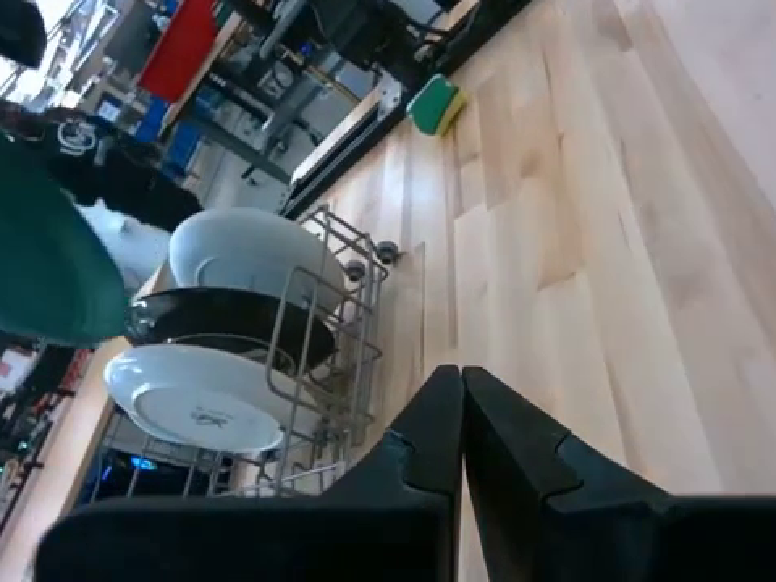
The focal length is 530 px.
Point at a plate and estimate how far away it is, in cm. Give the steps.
Pixel: (199, 396)
Endpoints: (103, 374), (288, 416)
Span in the image = sqrt((288 - 103)^2 + (416 - 374)^2) = 190 px
Actual span ≈ 17.4 cm
Distance = focal length * actual span / span in the image = 530 * 17.4 / 190 = 48.5 cm
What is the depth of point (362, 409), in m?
0.52
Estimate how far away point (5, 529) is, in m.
2.12
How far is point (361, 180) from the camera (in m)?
0.79
